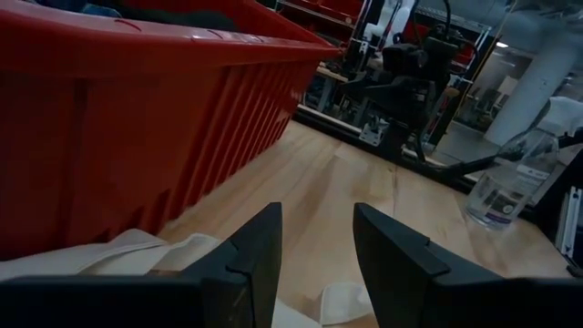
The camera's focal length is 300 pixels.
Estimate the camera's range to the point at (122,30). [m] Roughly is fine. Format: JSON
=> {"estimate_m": 0.11}
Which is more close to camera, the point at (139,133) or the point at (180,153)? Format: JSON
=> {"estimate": "point at (139,133)"}
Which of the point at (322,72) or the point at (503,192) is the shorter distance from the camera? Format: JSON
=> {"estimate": "point at (503,192)"}
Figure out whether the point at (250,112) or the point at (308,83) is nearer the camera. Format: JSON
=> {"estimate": "point at (250,112)"}
